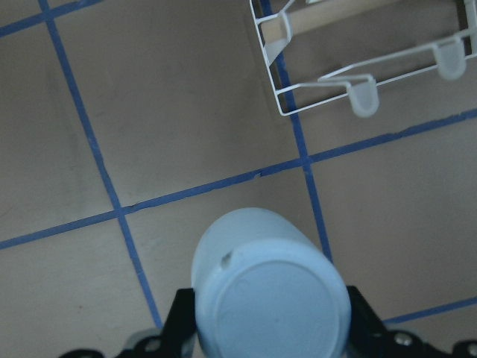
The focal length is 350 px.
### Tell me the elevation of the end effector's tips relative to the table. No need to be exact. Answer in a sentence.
I'd estimate 27 cm.

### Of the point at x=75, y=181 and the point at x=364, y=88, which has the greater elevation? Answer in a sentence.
It's the point at x=364, y=88.

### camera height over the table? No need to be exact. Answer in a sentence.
The camera is at 41 cm.

